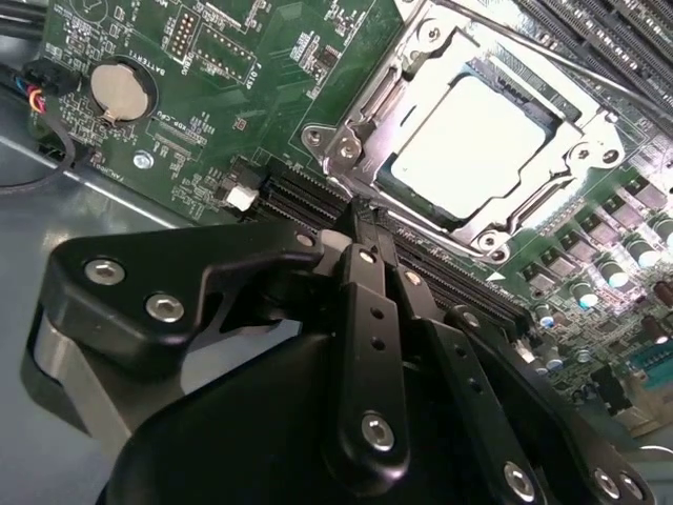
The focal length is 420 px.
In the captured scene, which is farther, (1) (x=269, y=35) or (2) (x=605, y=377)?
(2) (x=605, y=377)

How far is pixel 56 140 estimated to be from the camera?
6.25 inches

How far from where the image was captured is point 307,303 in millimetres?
112

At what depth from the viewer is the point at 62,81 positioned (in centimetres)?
14.2

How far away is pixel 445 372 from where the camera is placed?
85 mm

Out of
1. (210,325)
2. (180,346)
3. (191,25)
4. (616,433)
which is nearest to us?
(180,346)

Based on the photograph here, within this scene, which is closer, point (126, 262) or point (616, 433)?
point (126, 262)

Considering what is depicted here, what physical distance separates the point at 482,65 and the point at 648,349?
17.0 cm

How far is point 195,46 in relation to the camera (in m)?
0.140

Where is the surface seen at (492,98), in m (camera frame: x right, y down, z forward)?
(0.052, -0.050, 0.135)

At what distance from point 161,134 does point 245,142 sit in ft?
0.107

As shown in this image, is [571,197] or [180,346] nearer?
[180,346]

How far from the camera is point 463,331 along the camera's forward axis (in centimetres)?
11.0

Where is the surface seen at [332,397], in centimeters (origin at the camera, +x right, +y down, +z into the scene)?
(0.0, 2.4, 6.8)

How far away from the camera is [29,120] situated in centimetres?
15.9

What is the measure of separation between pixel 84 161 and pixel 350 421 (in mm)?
157

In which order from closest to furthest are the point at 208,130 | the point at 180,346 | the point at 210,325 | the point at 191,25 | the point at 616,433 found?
1. the point at 180,346
2. the point at 210,325
3. the point at 191,25
4. the point at 208,130
5. the point at 616,433

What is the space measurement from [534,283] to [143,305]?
0.163 meters

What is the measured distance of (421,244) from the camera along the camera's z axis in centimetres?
18.1

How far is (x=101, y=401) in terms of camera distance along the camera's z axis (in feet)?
0.212

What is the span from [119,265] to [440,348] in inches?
2.61

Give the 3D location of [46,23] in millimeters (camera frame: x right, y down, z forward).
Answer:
(-97, -76, 139)

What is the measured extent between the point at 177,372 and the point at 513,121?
0.420 feet
